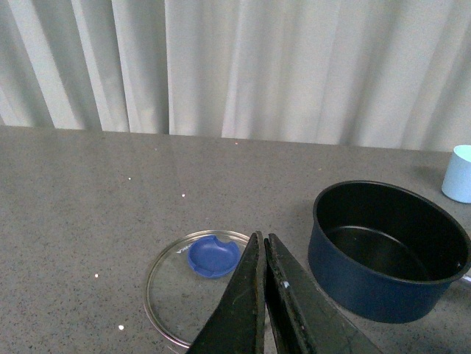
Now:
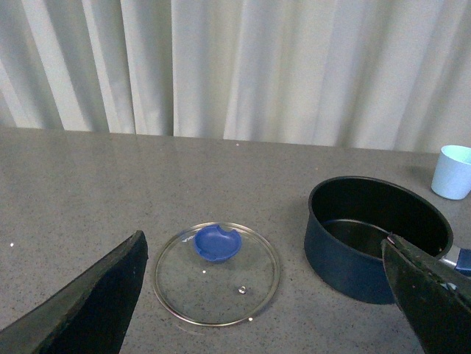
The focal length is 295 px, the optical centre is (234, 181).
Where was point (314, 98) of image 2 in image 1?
[317, 94]
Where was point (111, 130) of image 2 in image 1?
[104, 129]
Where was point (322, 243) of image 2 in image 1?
[329, 257]
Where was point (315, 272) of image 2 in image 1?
[320, 286]
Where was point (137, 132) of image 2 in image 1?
[131, 130]
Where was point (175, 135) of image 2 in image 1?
[171, 133]
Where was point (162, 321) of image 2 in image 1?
[153, 344]
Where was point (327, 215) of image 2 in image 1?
[332, 222]
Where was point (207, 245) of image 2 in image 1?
[202, 259]
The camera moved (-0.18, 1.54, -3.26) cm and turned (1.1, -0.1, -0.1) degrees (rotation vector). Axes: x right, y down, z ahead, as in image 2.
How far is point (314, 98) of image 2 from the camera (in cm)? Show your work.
Match in image 1: (317, 94)
Lens distortion: small
Corrected for the turn = (317, 94) rotated by (-1.1, 0.1, 0.1) degrees = (317, 100)
Parallax in x = 317 − 314 = 3 px, too small to triangulate
Depth ≈ 66.5 cm
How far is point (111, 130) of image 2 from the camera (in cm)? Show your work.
Match in image 1: (104, 129)
Lens distortion: small
Corrected for the turn = (104, 129) rotated by (-1.1, 0.1, 0.1) degrees = (105, 135)
Parallax in x = 105 − 111 = -6 px, too small to triangulate
Depth ≈ 75.9 cm
